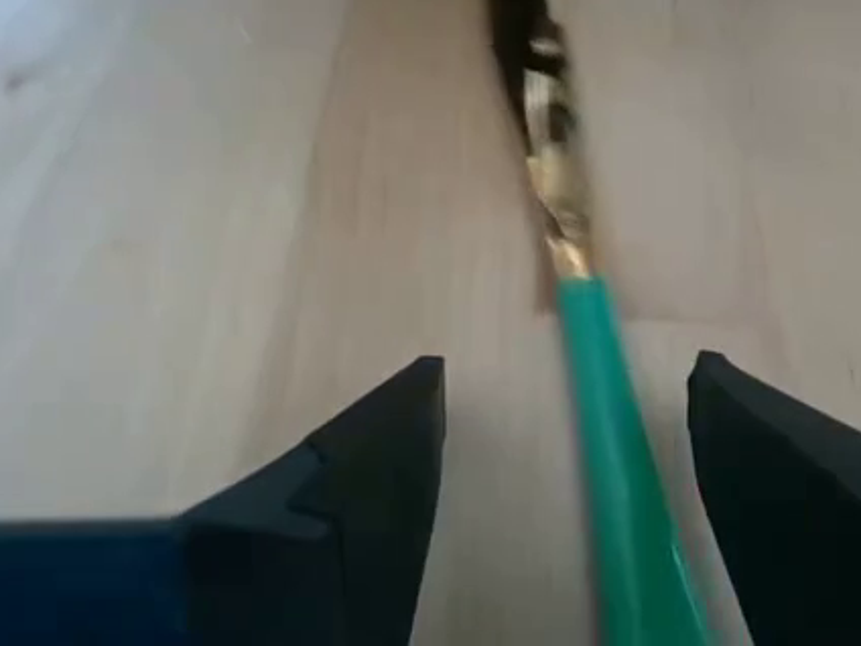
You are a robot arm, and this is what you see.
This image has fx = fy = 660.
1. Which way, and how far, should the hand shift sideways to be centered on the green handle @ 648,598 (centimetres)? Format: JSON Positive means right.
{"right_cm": 1.2}
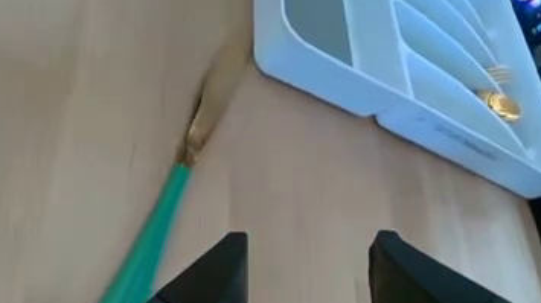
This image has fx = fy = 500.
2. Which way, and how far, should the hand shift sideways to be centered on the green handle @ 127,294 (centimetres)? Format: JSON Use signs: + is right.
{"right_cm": -7.3}
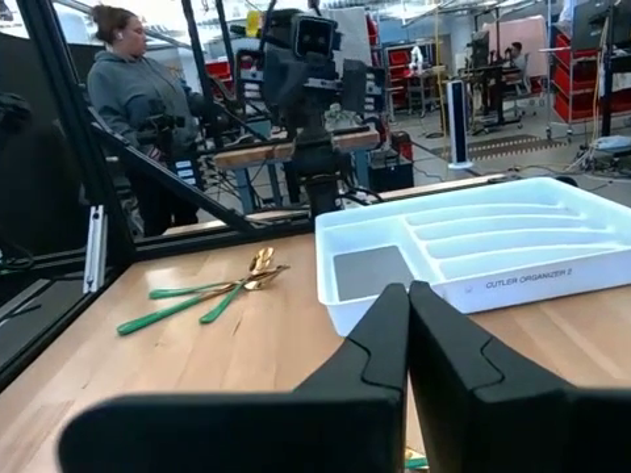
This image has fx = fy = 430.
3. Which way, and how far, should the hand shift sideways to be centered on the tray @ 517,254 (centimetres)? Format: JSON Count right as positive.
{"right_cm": 15.8}
